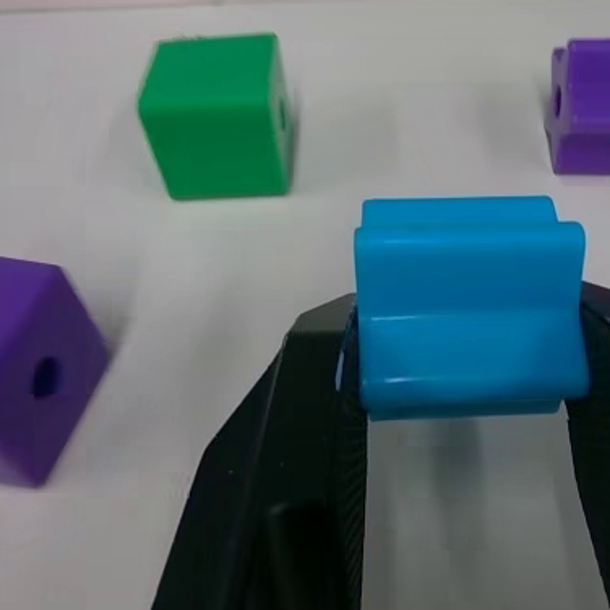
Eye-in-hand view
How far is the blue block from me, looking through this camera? Approx. 0.085 meters.
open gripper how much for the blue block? Approx. 0.030 meters.
